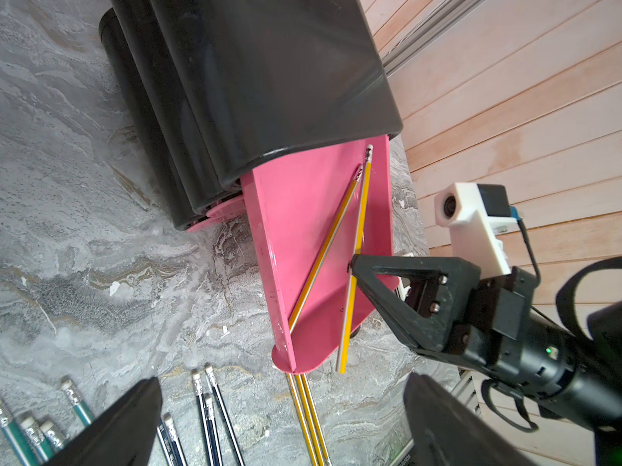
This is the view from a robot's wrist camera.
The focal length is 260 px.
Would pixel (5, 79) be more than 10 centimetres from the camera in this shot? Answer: yes
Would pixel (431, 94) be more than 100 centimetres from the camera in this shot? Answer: no
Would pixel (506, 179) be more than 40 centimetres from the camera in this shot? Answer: yes
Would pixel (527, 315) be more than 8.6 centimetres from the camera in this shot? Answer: yes
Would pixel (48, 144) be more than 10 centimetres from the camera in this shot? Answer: yes
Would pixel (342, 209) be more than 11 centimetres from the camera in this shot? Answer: yes
